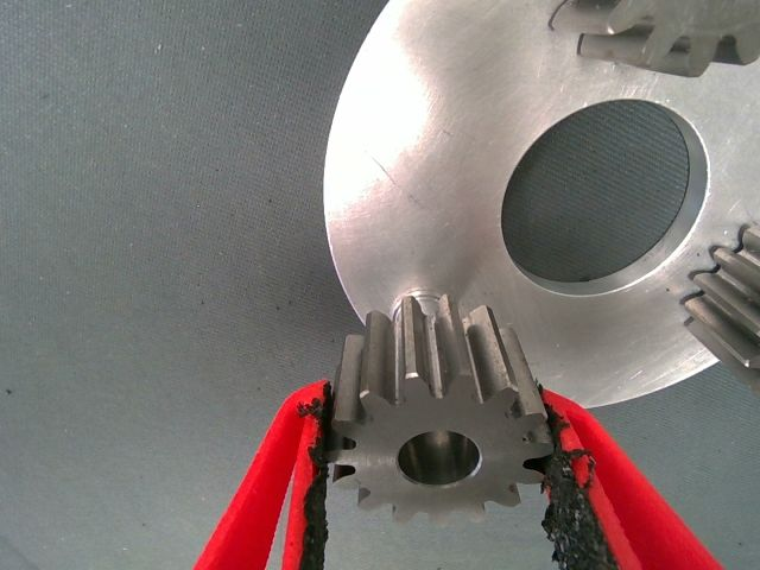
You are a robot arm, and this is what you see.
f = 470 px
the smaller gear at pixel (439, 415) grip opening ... 3.7 cm.
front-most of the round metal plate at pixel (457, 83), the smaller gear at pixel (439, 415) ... The smaller gear.
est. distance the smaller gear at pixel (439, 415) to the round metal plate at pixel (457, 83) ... 7.1 cm.
